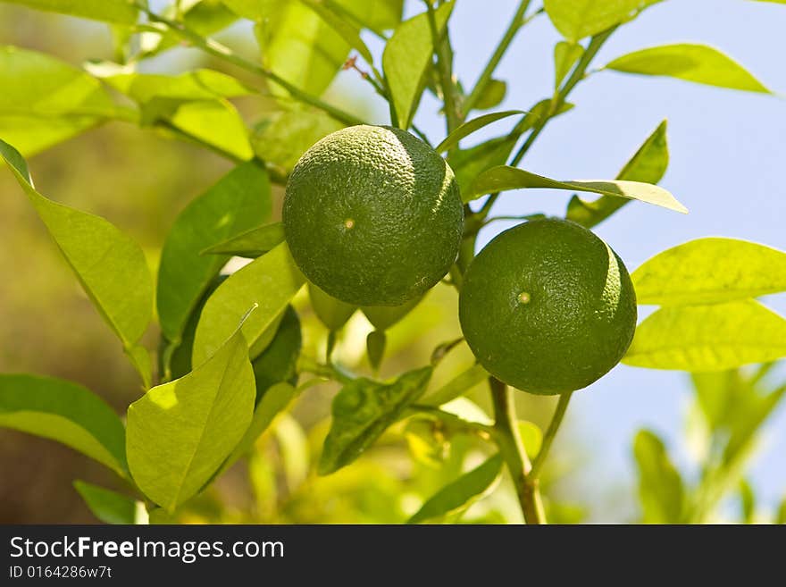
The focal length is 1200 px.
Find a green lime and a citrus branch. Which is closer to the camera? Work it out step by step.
Green lime: at (372, 216), depth: about 38.0 cm
Citrus branch: at (555, 105), depth: about 43.3 cm
Comparison: 38.0 < 43.3
Closer to the camera: green lime
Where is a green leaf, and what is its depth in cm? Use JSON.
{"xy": [594, 187], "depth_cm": 36.2}
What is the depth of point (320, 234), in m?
0.383
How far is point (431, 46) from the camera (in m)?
0.436
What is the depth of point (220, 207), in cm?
47.7
